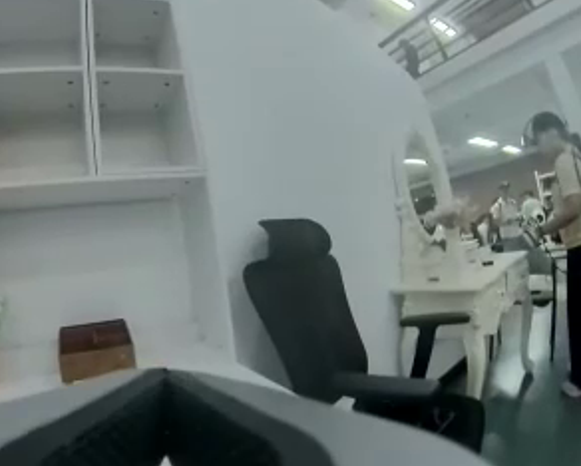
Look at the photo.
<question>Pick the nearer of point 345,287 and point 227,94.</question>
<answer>Point 227,94.</answer>
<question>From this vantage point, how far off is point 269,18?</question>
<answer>~1.36 m.</answer>
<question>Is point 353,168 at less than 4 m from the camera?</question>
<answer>Yep.</answer>
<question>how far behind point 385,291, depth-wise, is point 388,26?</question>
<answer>~2.70 m.</answer>
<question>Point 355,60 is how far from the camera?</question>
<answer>~1.77 m.</answer>
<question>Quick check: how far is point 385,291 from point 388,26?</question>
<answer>~4.46 m.</answer>
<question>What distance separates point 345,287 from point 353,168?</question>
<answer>~0.57 m.</answer>
